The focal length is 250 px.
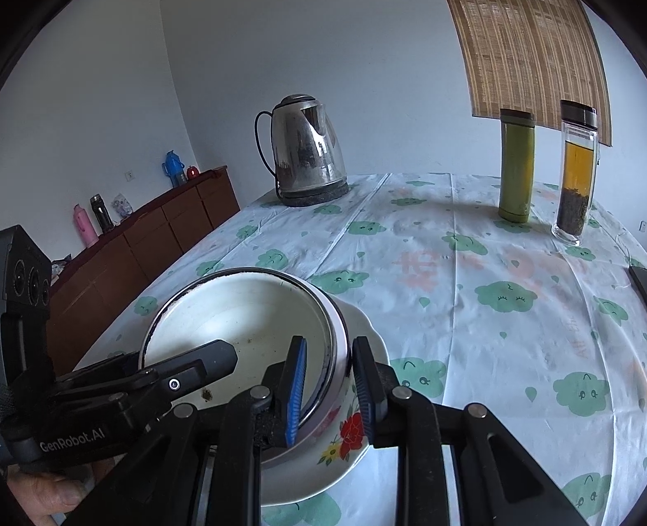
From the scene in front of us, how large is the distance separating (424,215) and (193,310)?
0.362 m

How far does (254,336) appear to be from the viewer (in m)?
0.164

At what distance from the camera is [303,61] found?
4.473ft

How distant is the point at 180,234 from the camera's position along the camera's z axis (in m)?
1.844

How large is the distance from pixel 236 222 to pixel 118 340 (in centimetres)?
36.2

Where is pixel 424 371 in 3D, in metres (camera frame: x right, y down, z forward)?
(0.078, 0.082, 0.169)

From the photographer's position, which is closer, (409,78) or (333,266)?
(333,266)

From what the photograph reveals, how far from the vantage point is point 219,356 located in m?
0.109

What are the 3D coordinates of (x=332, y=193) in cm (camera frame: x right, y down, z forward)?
(2.0, -14.9, 52.6)

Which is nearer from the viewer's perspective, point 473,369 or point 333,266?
point 473,369

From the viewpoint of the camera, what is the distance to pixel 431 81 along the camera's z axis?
116.7 cm

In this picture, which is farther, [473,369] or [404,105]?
[404,105]

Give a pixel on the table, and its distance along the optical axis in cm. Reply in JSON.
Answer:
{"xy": [467, 292], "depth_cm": 22.7}

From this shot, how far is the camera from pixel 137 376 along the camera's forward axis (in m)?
0.073

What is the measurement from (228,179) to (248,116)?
0.687 m

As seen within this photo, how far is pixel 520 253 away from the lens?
0.254 m

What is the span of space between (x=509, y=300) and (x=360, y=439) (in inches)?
7.95

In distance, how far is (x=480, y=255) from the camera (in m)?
0.269
